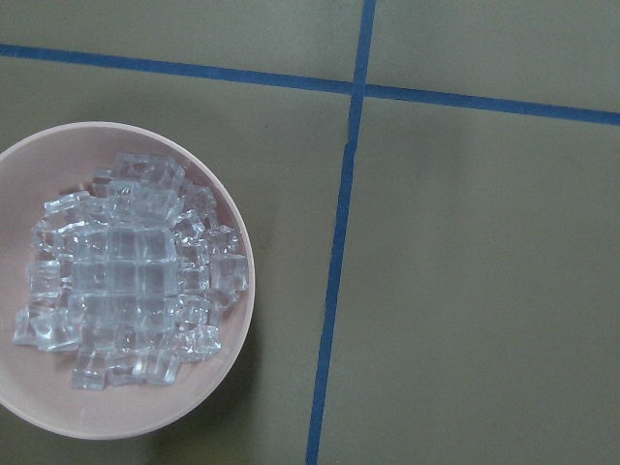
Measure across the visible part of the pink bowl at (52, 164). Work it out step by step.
Actual span ≈ 19.6 cm
Opposite edges: (127, 125), (127, 436)
Apparent span = 436 - 125 = 311 px
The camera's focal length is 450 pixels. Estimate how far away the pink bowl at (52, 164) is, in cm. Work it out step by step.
Depth = focal length · actual span / apparent span = 450 · 19.6 / 311 = 28.4 cm
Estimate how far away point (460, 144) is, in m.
0.37
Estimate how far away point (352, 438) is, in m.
0.38
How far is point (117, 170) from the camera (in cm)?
32.0
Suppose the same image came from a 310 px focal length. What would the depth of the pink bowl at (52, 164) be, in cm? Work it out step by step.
Depth = focal length · actual span / apparent span = 310 · 19.6 / 311 = 19.5 cm
